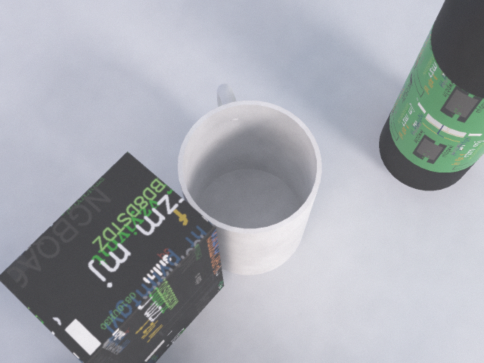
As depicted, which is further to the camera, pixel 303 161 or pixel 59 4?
pixel 59 4

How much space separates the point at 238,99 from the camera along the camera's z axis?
52.3 centimetres

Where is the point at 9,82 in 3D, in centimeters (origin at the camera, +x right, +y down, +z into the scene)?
(-20.2, -8.6, 52.9)

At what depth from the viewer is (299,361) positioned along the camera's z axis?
44.5 centimetres

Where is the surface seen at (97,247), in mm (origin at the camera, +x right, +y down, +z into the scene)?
(-75, 34, 314)

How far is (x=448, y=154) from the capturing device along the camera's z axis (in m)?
0.426

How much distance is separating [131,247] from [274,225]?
0.299 feet

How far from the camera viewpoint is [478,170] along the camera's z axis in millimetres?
499

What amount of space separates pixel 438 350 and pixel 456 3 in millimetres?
252

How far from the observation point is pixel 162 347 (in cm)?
42.7

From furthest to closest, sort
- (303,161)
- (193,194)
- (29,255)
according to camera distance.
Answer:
(193,194) → (303,161) → (29,255)

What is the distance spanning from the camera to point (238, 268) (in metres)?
0.451

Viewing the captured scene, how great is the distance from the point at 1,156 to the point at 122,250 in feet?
0.789

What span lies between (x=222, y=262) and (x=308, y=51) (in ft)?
0.693

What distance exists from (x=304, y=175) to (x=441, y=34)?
13.5 cm

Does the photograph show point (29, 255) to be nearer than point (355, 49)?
Yes

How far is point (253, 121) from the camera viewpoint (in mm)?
415

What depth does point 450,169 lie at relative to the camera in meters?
0.450

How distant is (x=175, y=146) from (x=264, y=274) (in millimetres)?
130

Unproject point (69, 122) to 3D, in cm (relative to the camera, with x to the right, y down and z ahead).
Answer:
(-14.5, -5.0, 51.5)

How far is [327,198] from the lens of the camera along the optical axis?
0.490 meters

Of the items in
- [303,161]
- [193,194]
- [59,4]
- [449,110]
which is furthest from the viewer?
[59,4]
